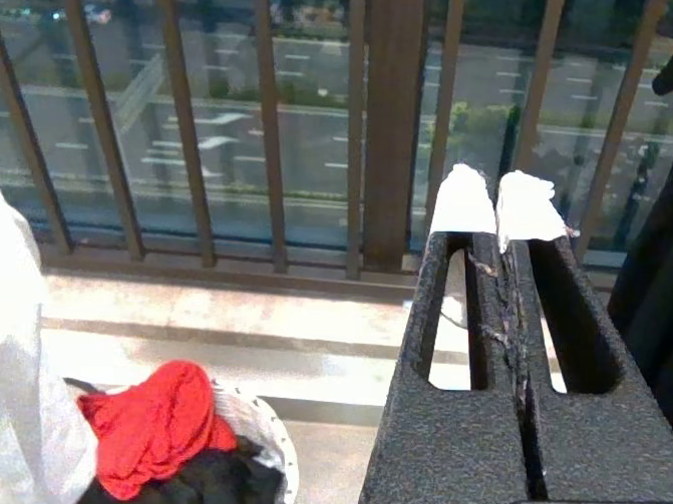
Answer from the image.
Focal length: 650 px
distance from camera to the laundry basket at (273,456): 35.4 in
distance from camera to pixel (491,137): 37.2 in
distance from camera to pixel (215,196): 44.7 in
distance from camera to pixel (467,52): 33.6 in
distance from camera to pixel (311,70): 36.4 in
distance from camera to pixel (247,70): 37.3 in
